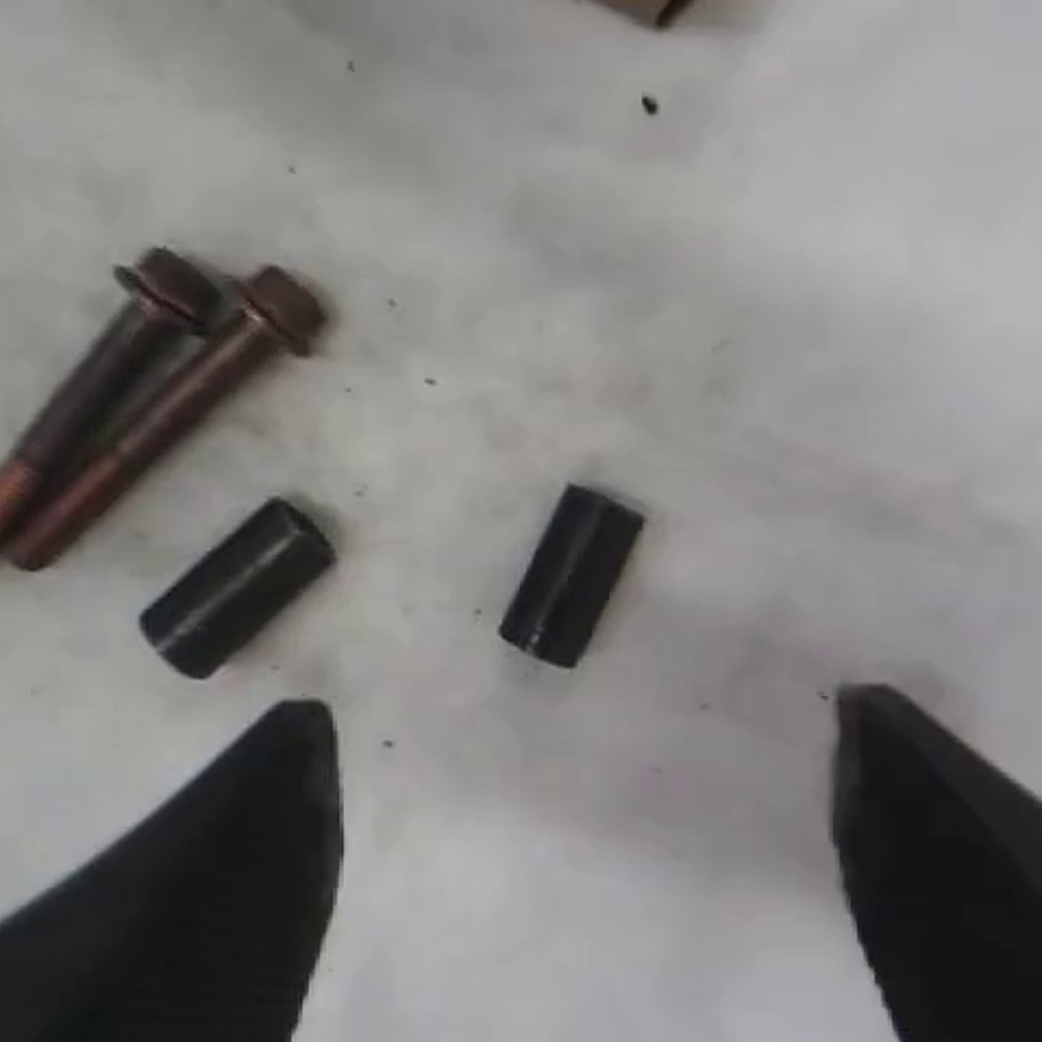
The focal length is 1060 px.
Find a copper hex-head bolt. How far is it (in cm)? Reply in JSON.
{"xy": [279, 316], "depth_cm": 20.1}
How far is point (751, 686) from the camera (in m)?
0.232
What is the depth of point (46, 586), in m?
0.211
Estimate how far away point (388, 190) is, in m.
0.217
